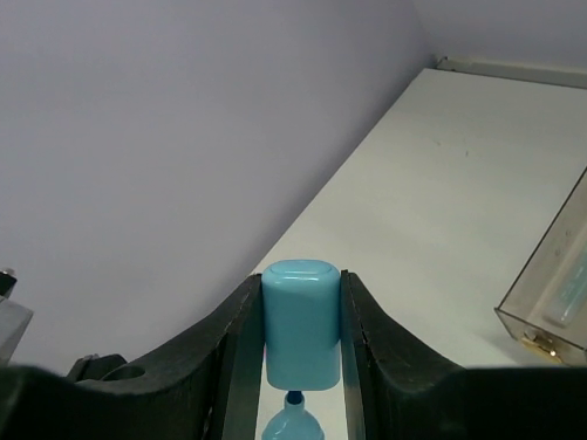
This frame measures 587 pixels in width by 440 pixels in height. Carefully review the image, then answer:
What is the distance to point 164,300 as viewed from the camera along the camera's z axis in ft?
2.19

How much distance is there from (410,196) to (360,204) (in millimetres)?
76

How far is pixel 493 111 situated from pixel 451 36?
7.27 inches

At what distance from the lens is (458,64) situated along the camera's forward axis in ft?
2.44

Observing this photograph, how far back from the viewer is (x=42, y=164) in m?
0.52

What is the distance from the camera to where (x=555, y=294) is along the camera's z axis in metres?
0.43

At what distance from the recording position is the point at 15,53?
18.73 inches

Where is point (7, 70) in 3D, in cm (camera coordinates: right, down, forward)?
(-28.6, -14.9, 47.7)

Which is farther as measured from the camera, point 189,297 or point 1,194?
point 189,297

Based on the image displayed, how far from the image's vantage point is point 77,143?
1.756ft

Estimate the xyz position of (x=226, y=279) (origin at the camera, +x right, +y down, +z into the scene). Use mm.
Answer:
(-102, 91, 716)

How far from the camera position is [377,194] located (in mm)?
645

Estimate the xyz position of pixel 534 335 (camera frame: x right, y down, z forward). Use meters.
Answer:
(0.206, 0.099, 0.382)

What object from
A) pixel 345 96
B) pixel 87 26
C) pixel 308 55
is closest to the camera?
pixel 87 26

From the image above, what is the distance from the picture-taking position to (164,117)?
58.0 cm

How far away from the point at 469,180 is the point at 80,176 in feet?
1.54

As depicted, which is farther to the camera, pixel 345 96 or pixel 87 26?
pixel 345 96

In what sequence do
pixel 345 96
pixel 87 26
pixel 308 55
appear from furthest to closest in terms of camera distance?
pixel 345 96
pixel 308 55
pixel 87 26

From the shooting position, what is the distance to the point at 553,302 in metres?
0.42

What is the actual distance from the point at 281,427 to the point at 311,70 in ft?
1.92

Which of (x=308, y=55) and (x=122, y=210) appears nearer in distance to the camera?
(x=122, y=210)

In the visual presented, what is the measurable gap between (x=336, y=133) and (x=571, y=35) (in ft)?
1.14

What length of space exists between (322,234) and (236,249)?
0.456ft
